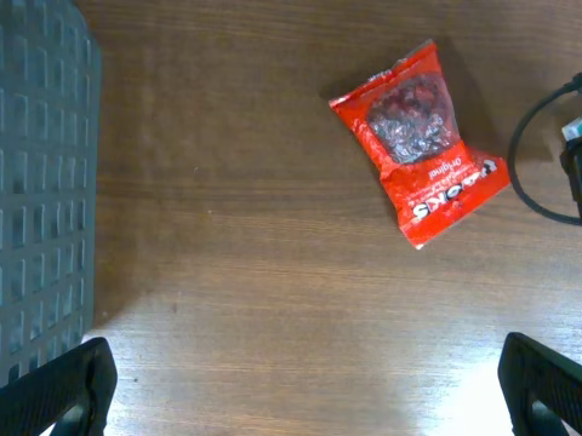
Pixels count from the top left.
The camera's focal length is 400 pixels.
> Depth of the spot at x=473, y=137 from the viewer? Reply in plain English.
From where the picture was taken, the spot at x=473, y=137 is about 39 cm away.
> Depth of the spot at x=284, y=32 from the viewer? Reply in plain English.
From where the picture was taken, the spot at x=284, y=32 is about 39 cm away.
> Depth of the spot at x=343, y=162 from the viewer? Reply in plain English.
From where the picture was taken, the spot at x=343, y=162 is about 40 cm away.
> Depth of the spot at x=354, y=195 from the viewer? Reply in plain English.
From where the picture was taken, the spot at x=354, y=195 is about 40 cm away.
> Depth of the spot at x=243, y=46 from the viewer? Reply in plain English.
From where the picture was taken, the spot at x=243, y=46 is about 40 cm away.
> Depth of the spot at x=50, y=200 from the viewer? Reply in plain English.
From where the picture was taken, the spot at x=50, y=200 is about 32 cm away.
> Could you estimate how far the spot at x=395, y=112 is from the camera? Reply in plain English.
The depth of the spot at x=395, y=112 is 36 cm.
